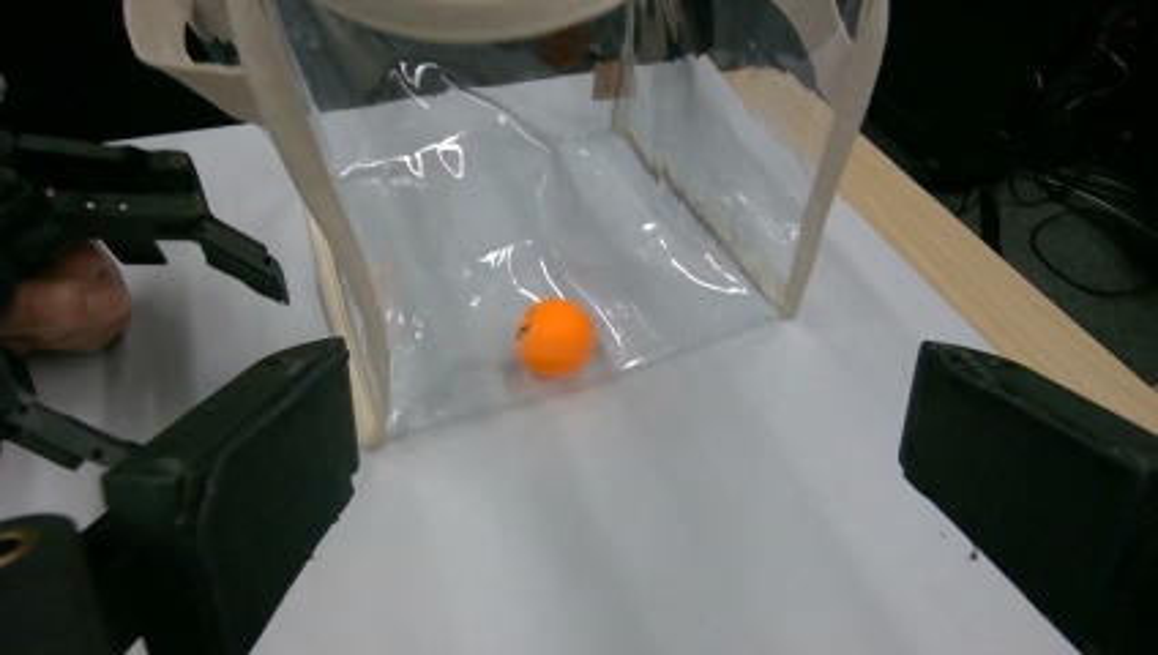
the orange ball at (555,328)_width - 3.7 centimetres
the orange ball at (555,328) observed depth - 28.3 centimetres
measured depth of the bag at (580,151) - 42.7 centimetres
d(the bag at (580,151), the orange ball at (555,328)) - 19.3 centimetres
